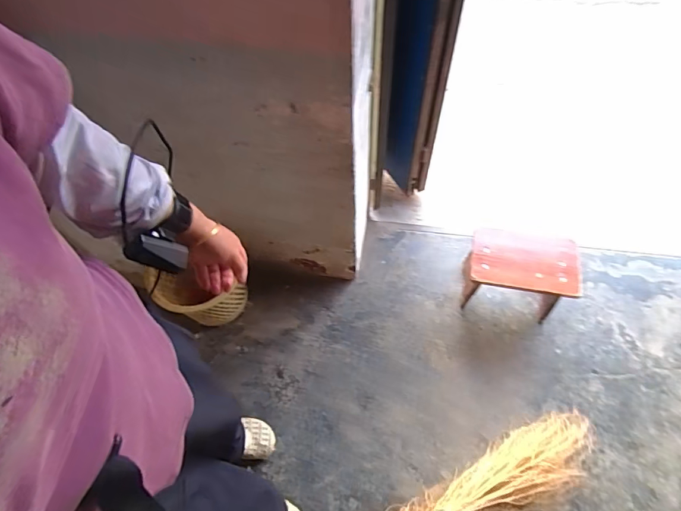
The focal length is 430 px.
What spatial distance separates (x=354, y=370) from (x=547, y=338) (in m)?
0.569

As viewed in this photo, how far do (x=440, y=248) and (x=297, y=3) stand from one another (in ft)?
3.018

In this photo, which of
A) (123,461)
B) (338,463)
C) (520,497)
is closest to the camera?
(123,461)

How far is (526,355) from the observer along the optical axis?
123.2 cm

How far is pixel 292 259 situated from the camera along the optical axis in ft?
4.328

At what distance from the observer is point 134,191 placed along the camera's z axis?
456 mm

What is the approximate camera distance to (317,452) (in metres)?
1.146

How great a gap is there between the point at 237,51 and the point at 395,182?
2.870 feet

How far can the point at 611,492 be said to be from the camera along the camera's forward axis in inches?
42.43

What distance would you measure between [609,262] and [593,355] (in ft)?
1.043

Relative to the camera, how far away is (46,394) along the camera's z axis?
0.219 m

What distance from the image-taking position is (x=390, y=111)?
52.20 inches

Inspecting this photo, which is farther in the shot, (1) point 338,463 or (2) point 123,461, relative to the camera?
(1) point 338,463

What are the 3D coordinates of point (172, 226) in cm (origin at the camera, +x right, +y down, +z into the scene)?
(-20.4, -3.5, 52.2)

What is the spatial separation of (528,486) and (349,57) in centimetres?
86.2

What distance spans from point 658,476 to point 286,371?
996 millimetres

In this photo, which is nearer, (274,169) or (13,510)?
(13,510)

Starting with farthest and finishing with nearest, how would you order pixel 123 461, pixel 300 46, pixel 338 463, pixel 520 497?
pixel 338 463
pixel 520 497
pixel 300 46
pixel 123 461

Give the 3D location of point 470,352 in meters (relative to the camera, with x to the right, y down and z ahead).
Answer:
(0.380, 0.283, 1.253)

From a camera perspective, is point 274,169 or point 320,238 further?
point 320,238

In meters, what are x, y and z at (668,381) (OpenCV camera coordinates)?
(0.902, 0.346, 1.184)

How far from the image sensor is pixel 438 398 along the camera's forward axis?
46.79 inches

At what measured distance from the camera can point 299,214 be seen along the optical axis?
109.3 cm
